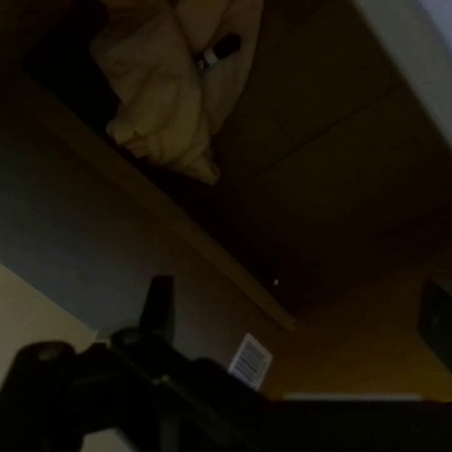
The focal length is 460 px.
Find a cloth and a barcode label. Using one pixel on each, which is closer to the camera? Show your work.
Cloth: pixel (166, 81), depth ≈ 48.1 cm
Barcode label: pixel (250, 361), depth ≈ 59.9 cm
Comparison: 48.1 < 59.9
Closer to the camera: cloth
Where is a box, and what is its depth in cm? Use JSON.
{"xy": [22, 207], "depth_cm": 44.1}
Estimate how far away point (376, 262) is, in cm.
61.9
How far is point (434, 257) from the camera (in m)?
0.556
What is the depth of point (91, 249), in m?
0.484
